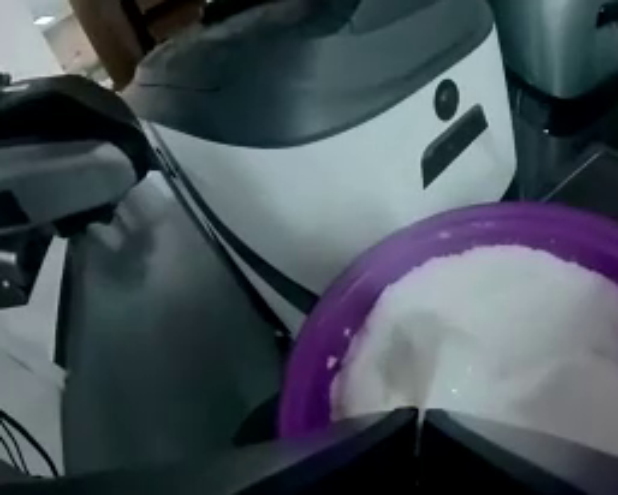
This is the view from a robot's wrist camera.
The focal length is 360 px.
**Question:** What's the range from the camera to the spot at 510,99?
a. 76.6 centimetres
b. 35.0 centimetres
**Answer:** a

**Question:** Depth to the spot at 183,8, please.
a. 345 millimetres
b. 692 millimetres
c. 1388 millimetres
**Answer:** c

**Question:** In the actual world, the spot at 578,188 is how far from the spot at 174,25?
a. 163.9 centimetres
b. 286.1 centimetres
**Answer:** a

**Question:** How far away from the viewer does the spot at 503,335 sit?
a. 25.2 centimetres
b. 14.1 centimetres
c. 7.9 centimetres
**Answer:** b

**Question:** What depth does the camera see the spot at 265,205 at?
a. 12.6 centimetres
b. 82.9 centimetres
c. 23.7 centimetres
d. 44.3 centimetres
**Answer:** d

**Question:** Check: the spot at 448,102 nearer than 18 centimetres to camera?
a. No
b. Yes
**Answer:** a

